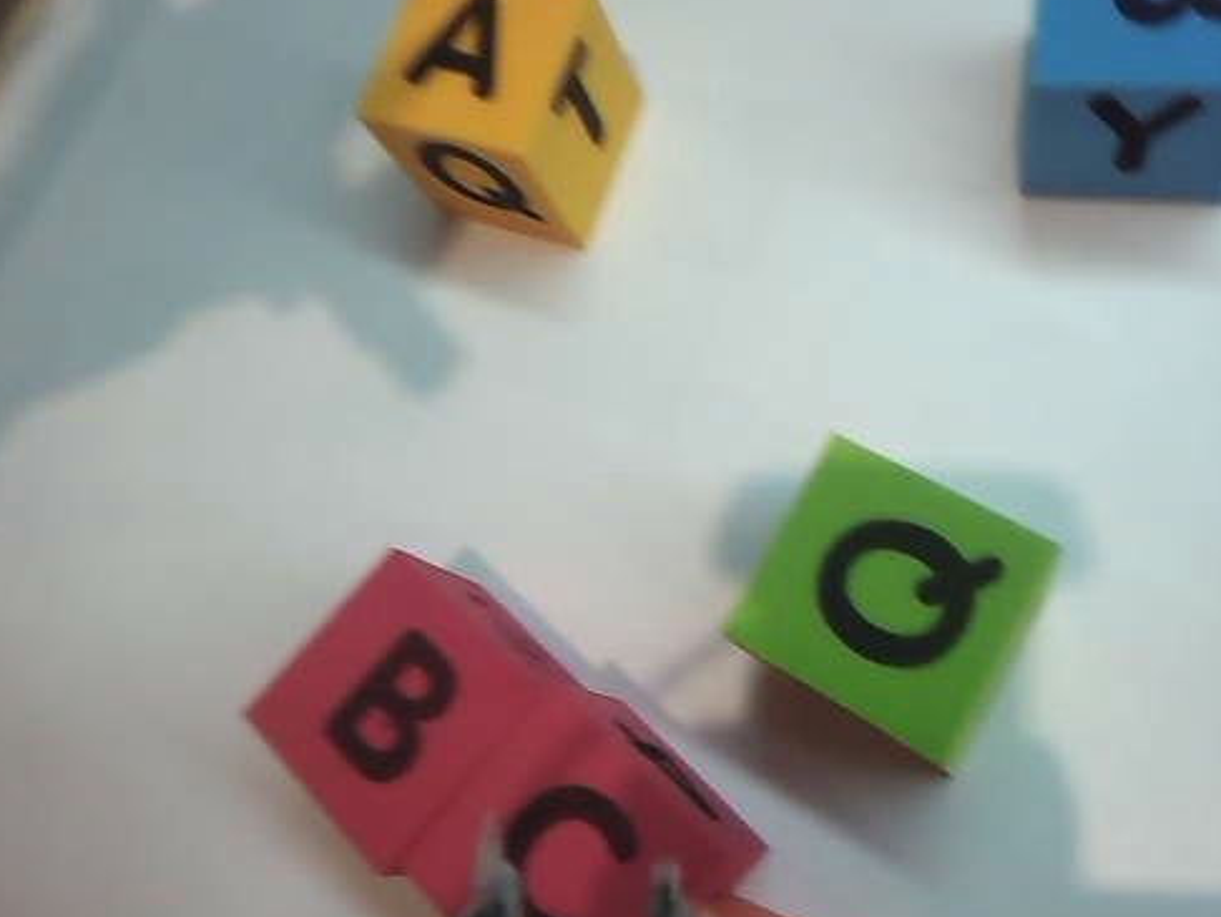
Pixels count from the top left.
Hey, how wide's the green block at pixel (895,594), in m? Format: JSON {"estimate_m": 0.052}
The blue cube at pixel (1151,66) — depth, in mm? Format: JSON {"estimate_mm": 247}
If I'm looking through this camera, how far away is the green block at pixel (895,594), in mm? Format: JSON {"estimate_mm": 231}
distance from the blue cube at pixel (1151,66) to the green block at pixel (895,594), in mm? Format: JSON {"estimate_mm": 127}
